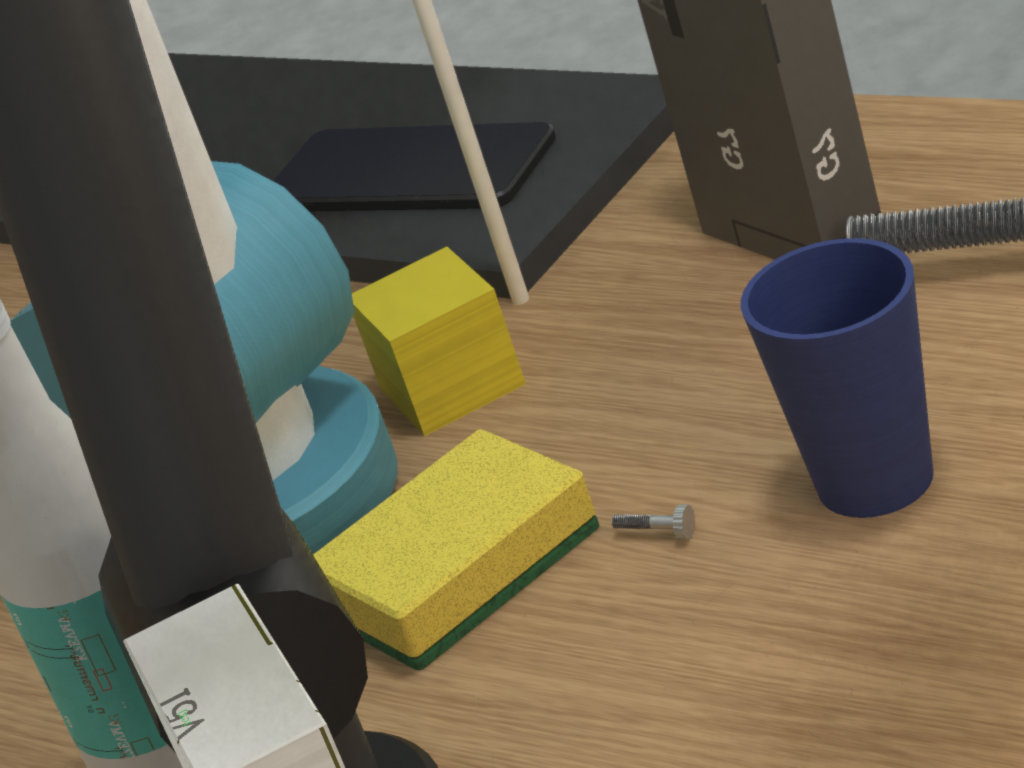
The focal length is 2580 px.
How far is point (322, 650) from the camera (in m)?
0.838
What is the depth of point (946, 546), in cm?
99.6
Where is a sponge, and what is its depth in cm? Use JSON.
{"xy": [456, 545], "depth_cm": 103.4}
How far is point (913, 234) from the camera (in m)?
1.136
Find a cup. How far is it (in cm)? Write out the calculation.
Location: (847, 371)
Edges: (822, 242), (850, 516)
Size in the image = sqrt((850 - 822)**2 + (516 - 242)**2) = 275 px
Real size ~ 10.9 cm
Depth = focal length * real size / size in the image = 2580 * 10.9 / 275 = 102.3 cm
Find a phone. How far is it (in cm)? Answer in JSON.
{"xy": [410, 166], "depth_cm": 132.8}
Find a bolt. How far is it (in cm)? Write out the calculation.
Location: (674, 522)
Edges: (611, 522), (694, 522)
Size in the image = 694 - 611 = 83 px
Real size ~ 3.5 cm
Depth = focal length * real size / size in the image = 2580 * 3.5 / 83 = 108.8 cm
